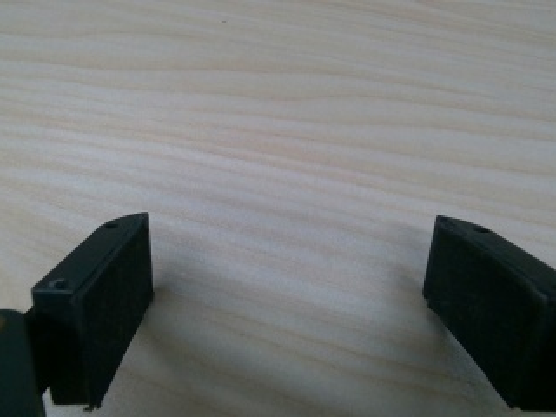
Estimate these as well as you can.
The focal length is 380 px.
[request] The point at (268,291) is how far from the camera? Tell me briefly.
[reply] Looks like 10.2 centimeters.
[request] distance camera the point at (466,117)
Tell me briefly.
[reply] I'd say 14.0 centimeters.
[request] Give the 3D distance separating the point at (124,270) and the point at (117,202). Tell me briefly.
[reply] It comes to 4.7 centimeters.
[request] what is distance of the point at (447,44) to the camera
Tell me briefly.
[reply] Around 16.0 centimeters.
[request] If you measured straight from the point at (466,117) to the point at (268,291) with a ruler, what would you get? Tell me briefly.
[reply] Just about 9.7 centimeters.
